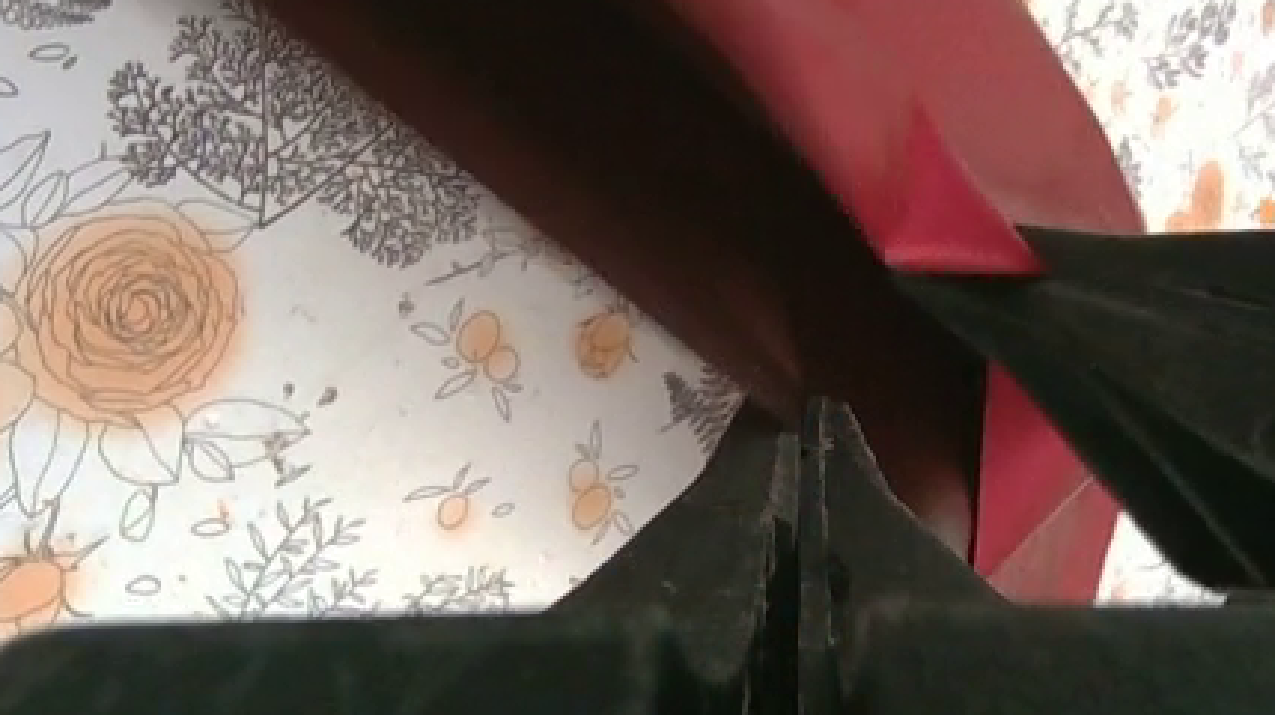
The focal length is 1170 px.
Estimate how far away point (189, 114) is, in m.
0.224
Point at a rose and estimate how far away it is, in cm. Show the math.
Location: (129, 302)
Edge pixels: (116, 215), (140, 413)
Apparent span = sqrt((140 - 116)^2 + (413 - 215)^2) = 199 px
Physical span: about 3.8 cm
Distance = focal length * physical span / apparent span = 1170 * 3.8 / 199 = 22.3 cm
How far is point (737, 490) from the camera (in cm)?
10.7
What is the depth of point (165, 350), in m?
0.226
